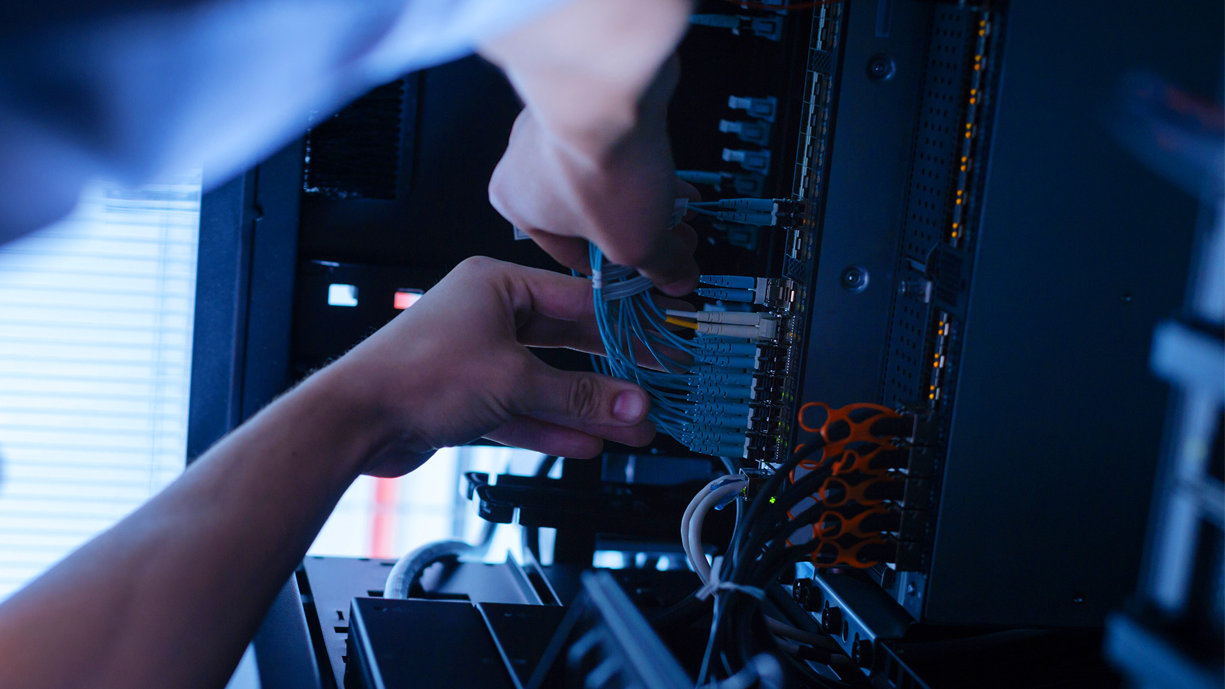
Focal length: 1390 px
Prompt: Tell me the distance from the viewpoint to point (1047, 325).
(A) 17.7 centimeters (B) 32.8 centimeters (C) 60.8 centimeters
Response: C

Prompt: How much distance separates the camera from the bundle of fiber optic cable?
(A) 50.6 centimeters (B) 71.6 centimeters
Response: B

Prompt: What distance separates point (856, 493) from the camera?
(A) 23.5 centimeters (B) 106.7 centimeters (C) 38.9 centimeters (D) 64.4 centimeters
Response: D

Prompt: Need to know if point (805, 543) is further from the camera than point (317, 233).
(A) Yes (B) No
Response: B

Prompt: how far between point (856, 493) and the bundle of fiber optic cable at (677, 362)
(A) 26.9 centimeters (B) 12.3 centimeters
Response: B

Prompt: Point (805, 543) is how far from point (1047, 325)?
(A) 9.1 centimeters (B) 14.7 centimeters
Response: B

